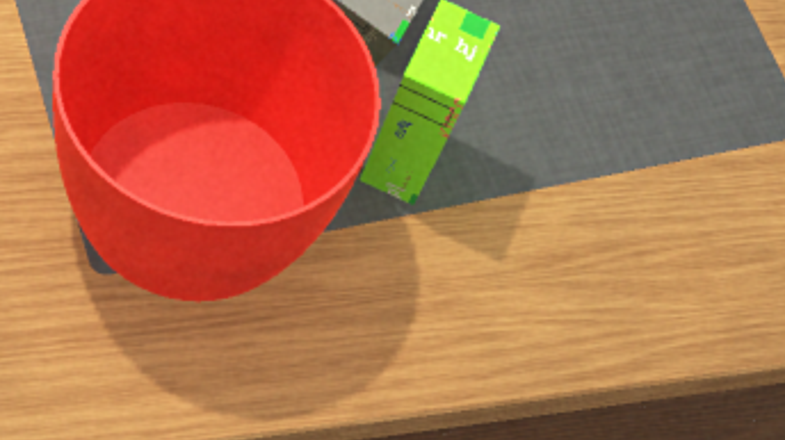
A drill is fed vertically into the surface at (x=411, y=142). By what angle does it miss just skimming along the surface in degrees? 0
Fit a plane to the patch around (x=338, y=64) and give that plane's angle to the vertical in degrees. 3
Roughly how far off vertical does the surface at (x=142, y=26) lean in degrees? 6
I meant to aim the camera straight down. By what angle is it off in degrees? 32
